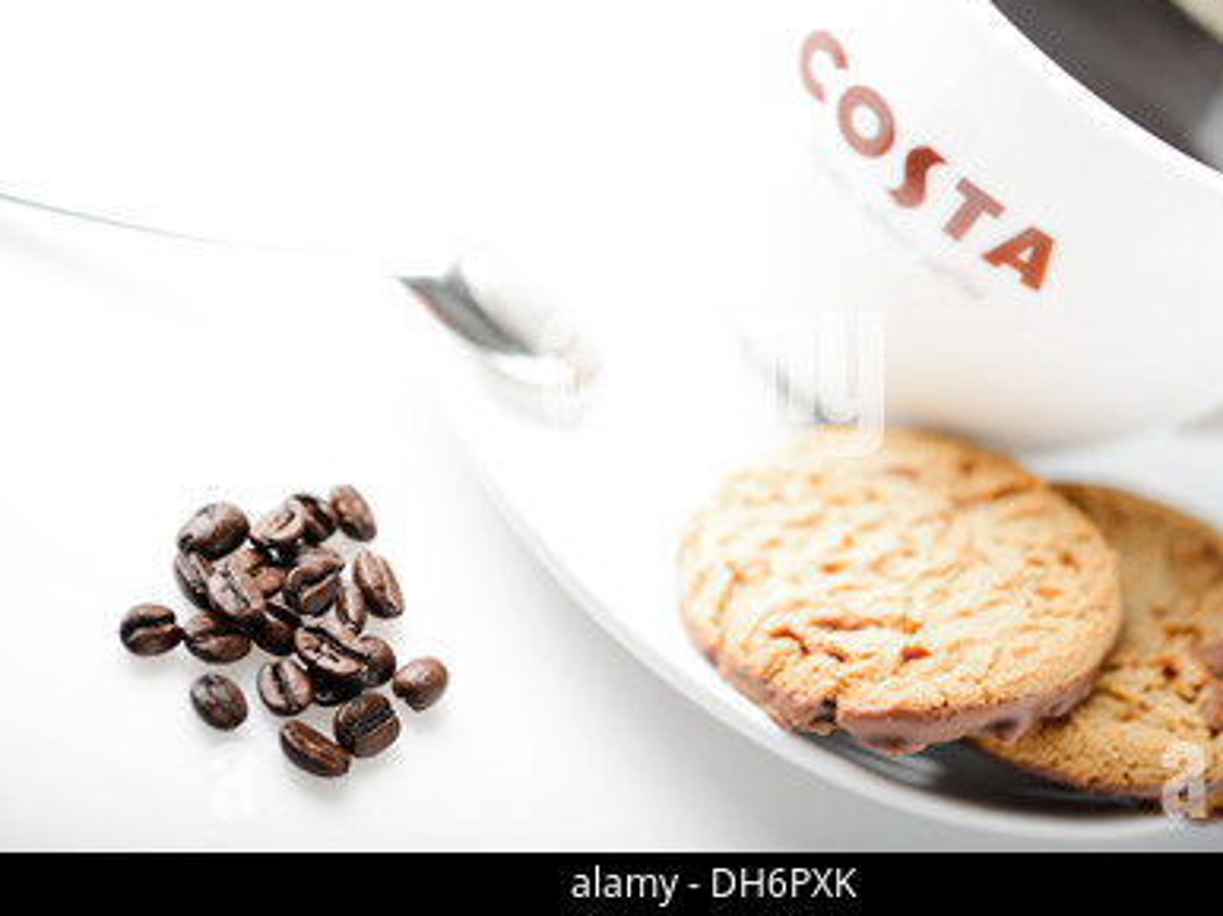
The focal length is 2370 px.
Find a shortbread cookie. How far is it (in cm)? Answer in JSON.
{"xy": [898, 591], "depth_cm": 34.6}
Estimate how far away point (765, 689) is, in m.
0.34
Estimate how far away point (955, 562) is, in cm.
35.3
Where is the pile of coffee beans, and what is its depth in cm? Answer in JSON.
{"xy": [293, 625], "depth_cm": 35.4}
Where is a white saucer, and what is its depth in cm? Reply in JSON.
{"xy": [698, 438], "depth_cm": 37.6}
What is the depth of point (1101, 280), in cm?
33.3
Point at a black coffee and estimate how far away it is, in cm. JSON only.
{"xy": [1148, 61], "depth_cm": 35.5}
